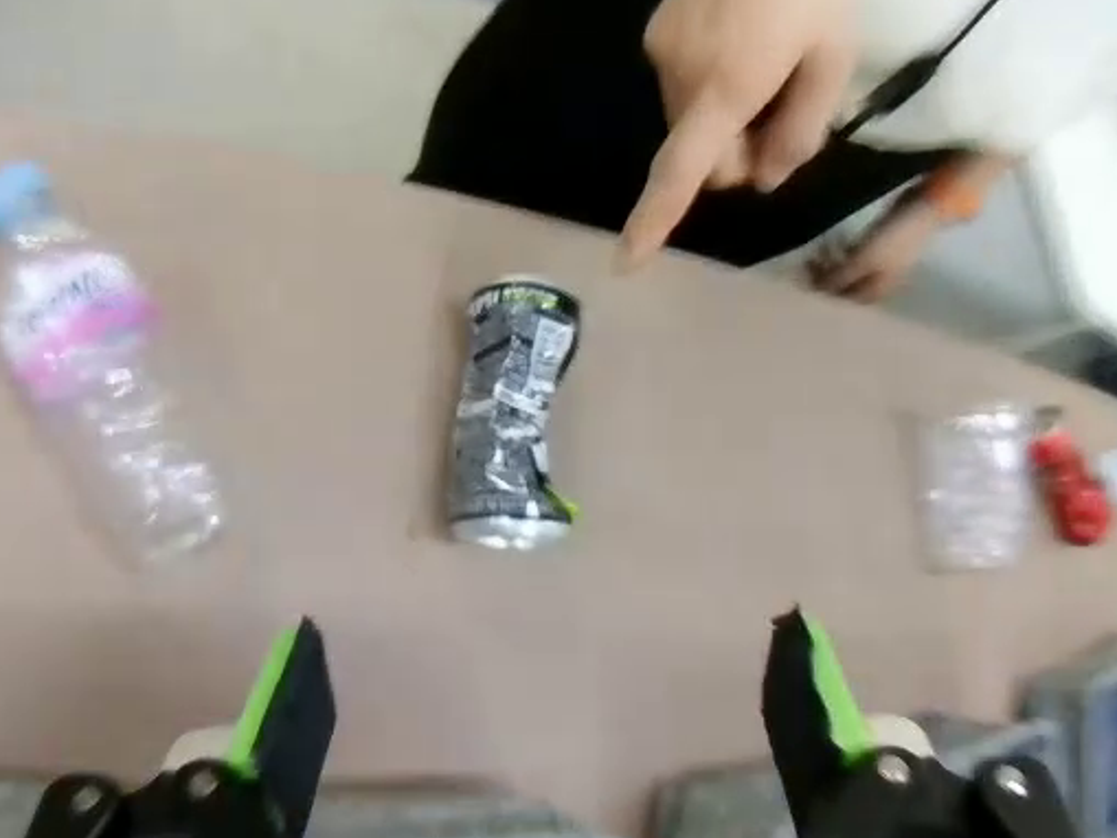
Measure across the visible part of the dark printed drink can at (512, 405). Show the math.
Real size: about 11.4 cm
Edge pixels: (508, 547), (517, 277)
Size in the image = sqrt((517 - 508)^2 + (547 - 277)^2) = 270 px
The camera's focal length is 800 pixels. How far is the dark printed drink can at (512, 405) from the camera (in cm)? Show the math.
Distance = focal length * real size / size in the image = 800 * 11.4 / 270 = 33.8 cm
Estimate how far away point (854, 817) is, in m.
0.083
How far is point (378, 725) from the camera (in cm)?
31.1
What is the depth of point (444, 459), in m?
0.354
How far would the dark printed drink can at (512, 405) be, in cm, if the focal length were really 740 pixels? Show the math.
Distance = focal length * real size / size in the image = 740 * 11.4 / 270 = 31.2 cm
